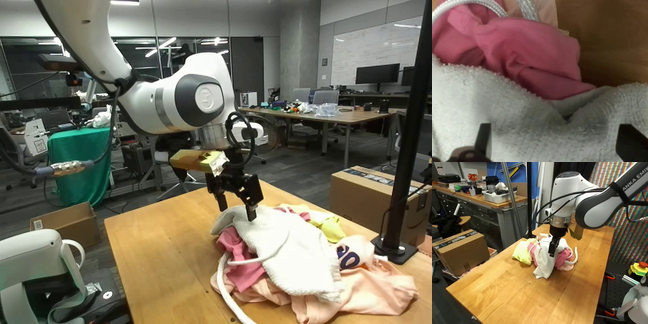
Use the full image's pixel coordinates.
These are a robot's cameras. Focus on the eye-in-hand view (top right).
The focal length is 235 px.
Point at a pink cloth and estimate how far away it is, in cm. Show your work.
Position in the image: (522, 53)
Edges: (435, 22), (580, 73)
Size in pixels = sqrt((580 - 435)^2 + (73 - 22)^2) = 154 px
Physical size ≈ 11.6 cm
Depth = focal length * physical size / size in pixels = 235 * 11.6 / 154 = 17.7 cm
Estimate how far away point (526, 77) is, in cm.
17.4
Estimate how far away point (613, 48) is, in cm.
24.0
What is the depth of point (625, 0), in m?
0.223
